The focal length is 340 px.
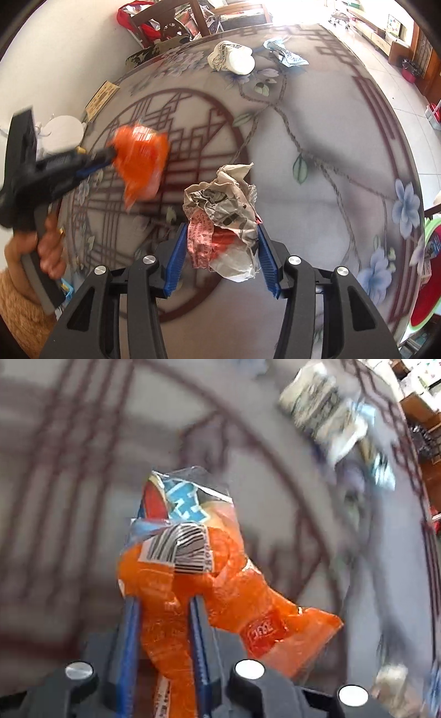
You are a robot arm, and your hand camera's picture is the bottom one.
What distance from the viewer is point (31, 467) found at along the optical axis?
0.165 meters

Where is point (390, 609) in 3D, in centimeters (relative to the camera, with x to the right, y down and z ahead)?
(16.9, 7.0, 30.1)

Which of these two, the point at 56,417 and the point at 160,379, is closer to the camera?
the point at 56,417

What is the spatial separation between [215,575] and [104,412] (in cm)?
14.1

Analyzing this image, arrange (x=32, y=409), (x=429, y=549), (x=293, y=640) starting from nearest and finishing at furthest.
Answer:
(x=293, y=640)
(x=32, y=409)
(x=429, y=549)

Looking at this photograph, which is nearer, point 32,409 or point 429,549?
point 32,409

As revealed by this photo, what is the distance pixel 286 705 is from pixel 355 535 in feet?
0.839

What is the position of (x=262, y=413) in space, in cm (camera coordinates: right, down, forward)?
(3.9, -10.8, 28.2)

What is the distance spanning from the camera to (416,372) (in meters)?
2.223

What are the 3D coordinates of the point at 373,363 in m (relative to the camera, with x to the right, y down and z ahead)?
(1.367, -1.439, 2.439)

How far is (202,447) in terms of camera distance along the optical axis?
23.4 centimetres

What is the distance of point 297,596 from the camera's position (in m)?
0.239

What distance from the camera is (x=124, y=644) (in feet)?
0.295

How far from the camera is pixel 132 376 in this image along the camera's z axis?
0.726ft

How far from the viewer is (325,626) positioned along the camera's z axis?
0.480ft

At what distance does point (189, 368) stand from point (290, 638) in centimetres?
22.0

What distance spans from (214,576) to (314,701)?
59 mm

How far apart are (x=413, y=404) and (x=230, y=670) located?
273.4 centimetres

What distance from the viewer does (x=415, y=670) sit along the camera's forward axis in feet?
1.000

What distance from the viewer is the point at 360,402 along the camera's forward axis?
41.3 cm

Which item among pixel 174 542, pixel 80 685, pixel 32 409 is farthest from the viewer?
pixel 32 409

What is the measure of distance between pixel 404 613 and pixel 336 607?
0.120 meters

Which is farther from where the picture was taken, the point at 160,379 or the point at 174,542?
the point at 160,379
